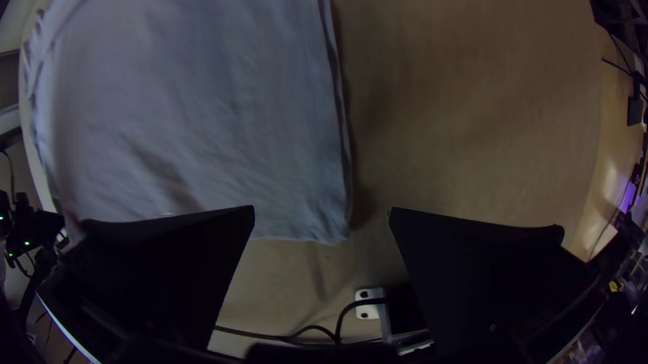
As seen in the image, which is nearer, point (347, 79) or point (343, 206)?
point (347, 79)

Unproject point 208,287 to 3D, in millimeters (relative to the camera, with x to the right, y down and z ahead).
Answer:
(-41, 48, 66)

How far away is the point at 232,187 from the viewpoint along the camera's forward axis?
0.16 metres

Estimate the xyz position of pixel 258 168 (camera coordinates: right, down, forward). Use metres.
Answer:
(-0.043, 0.010, 0.152)

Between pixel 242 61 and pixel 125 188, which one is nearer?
pixel 242 61

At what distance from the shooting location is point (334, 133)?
0.461 ft

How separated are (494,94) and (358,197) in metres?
0.12

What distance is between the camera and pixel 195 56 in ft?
0.43

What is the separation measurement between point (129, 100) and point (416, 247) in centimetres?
22.8

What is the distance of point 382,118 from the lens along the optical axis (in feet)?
0.45

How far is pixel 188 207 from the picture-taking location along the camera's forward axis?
0.550ft

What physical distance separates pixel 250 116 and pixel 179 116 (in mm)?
59

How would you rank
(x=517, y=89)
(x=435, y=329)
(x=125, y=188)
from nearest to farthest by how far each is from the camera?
1. (x=435, y=329)
2. (x=517, y=89)
3. (x=125, y=188)

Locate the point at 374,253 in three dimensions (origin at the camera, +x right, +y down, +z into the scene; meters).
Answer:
(0.041, 0.079, 0.169)

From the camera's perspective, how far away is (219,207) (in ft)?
0.54

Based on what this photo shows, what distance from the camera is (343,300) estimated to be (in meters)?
0.19

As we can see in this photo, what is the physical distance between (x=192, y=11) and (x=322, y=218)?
0.17m

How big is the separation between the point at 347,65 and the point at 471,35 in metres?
0.09

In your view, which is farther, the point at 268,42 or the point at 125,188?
the point at 125,188

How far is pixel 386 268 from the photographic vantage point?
174 mm

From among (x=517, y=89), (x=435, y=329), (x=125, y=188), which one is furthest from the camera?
(x=125, y=188)

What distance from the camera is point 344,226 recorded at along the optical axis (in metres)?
0.16
